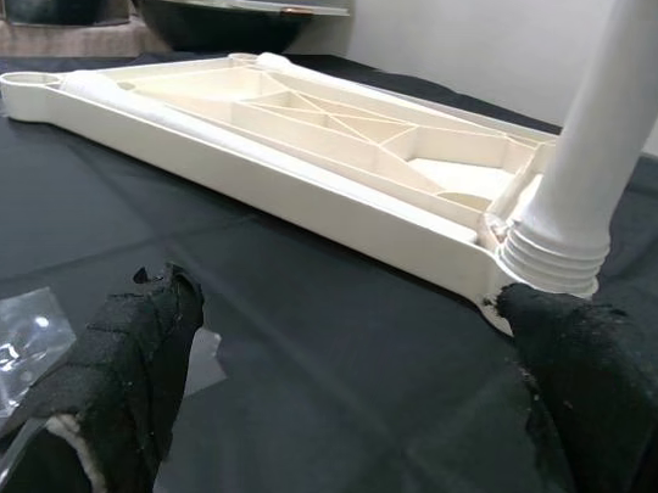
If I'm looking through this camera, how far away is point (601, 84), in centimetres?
21.6 cm
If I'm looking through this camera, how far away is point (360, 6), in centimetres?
92.6 cm
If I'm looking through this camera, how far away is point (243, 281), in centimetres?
28.8 cm
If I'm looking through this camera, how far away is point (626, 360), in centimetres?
7.0 cm
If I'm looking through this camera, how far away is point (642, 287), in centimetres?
33.6 cm
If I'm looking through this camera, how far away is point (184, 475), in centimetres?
17.8 cm
